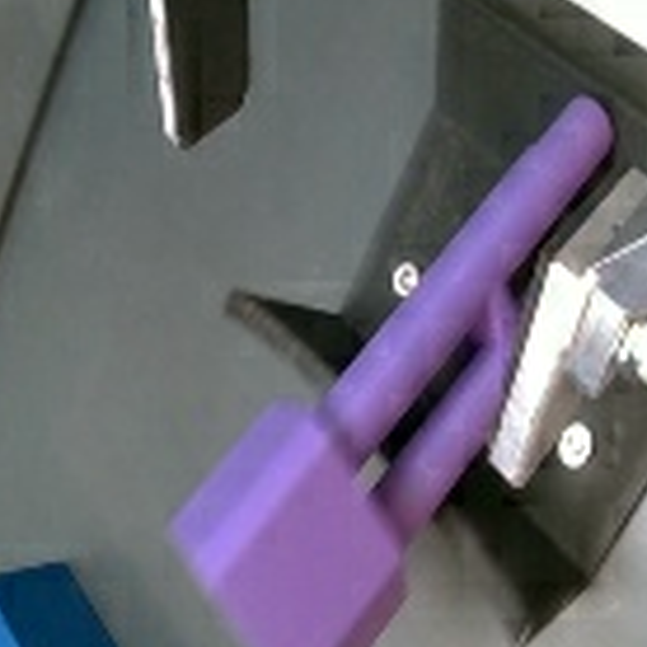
The camera sees the spot at column 471, row 485 at a depth of 23.4 cm.
Between the spot at column 639, row 597 and the spot at column 293, row 372, the object deeper in the scene is the spot at column 293, row 372.
In this image, the depth of the spot at column 339, row 344 is roughly 26.4 cm.
The Euclidean distance from the spot at column 639, row 597 to the spot at column 471, row 485 measures 6.3 cm.
Straight-line distance, the spot at column 246, row 602 to the spot at column 339, row 344: 10.6 cm.
Of the spot at column 597, row 246 and the spot at column 246, row 602, the lower depth value goes to the spot at column 597, row 246.
